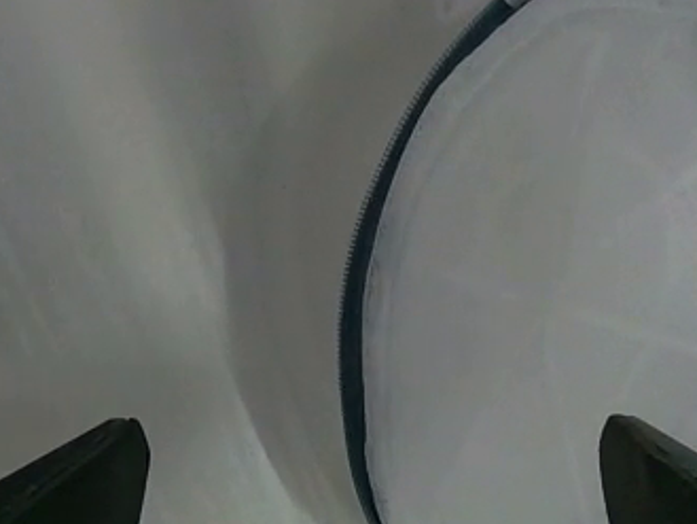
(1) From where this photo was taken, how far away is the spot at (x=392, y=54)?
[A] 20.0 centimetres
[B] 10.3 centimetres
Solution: [A]
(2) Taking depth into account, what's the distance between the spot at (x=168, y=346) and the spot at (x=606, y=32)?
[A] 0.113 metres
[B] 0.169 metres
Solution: [A]
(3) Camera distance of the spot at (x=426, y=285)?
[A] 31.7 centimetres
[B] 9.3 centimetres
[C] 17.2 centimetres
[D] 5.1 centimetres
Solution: [C]
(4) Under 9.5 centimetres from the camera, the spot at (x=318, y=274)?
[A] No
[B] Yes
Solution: [A]
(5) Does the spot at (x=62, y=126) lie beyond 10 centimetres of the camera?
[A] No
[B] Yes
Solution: [B]
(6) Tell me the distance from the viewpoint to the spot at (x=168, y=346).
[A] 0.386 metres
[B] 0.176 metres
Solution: [B]
